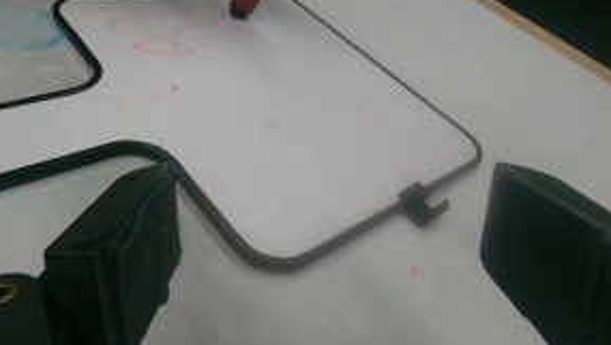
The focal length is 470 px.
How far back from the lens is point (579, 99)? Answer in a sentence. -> From where the picture was taken, point (579, 99) is about 35.1 cm away.
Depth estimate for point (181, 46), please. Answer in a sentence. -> Looking through the camera, point (181, 46) is about 25.2 cm away.
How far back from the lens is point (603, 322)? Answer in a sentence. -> The picture puts point (603, 322) at a depth of 7.3 cm.
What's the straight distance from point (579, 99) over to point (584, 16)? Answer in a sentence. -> The straight-line distance between point (579, 99) and point (584, 16) is 147.3 cm.
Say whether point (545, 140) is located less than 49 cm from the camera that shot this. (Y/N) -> Y.
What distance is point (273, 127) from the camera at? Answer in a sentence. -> Point (273, 127) sits 22.2 cm from the camera.
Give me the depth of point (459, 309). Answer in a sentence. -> The camera sees point (459, 309) at a depth of 17.9 cm.
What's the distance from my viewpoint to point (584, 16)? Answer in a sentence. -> Measured from the camera, point (584, 16) is 155.4 cm away.
